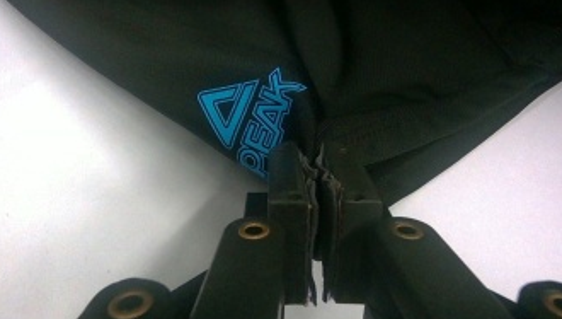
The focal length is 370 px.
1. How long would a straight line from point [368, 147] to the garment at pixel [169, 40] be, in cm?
9.4 cm
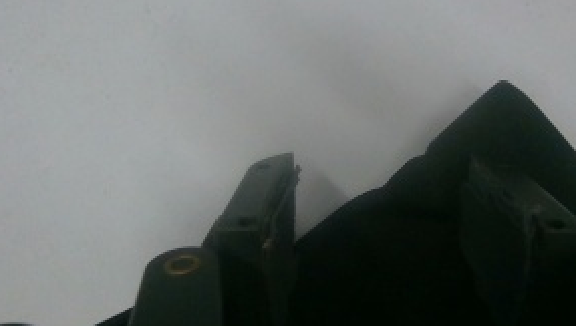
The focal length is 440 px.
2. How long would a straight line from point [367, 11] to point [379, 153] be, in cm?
5.1 cm
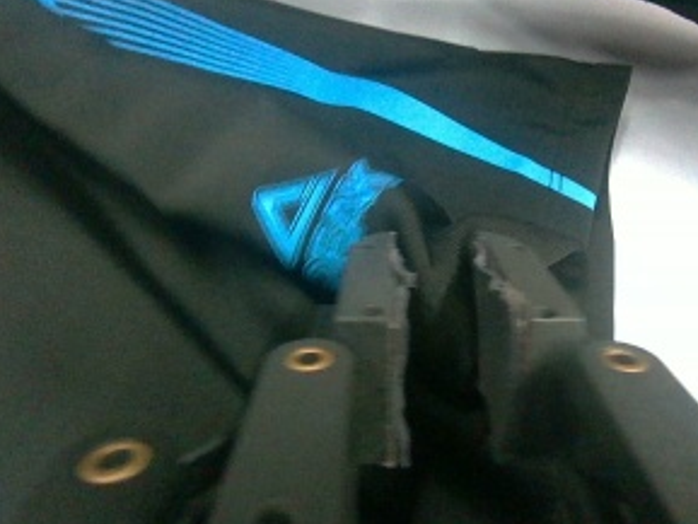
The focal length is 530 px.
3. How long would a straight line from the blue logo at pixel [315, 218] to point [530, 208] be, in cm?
6.5 cm
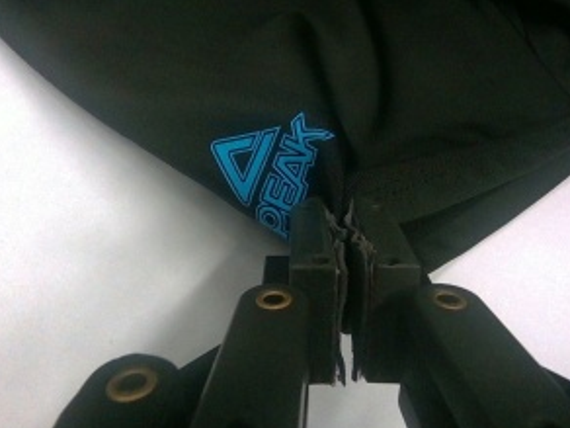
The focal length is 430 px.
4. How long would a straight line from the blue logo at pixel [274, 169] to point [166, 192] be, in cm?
4.7 cm
